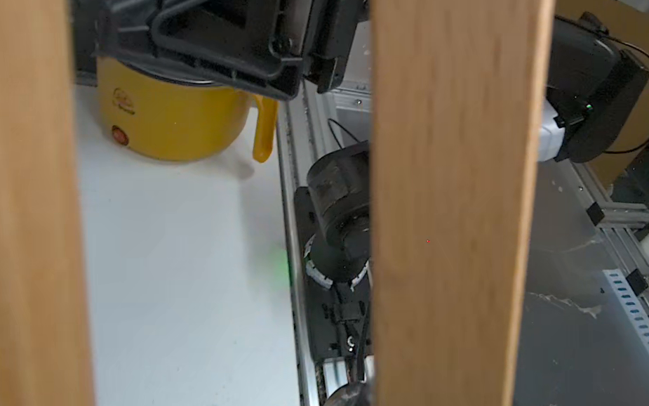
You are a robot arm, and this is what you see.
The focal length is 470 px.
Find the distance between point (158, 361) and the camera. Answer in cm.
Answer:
It's roughly 46.3 centimeters from the lens.
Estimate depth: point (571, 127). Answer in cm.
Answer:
It's about 43.7 centimeters away.
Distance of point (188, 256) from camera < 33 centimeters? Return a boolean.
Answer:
False
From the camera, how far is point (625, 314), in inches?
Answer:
24.4 inches or so.
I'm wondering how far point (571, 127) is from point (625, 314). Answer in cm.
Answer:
About 33.5 centimeters.
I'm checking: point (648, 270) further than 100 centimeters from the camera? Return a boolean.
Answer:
False
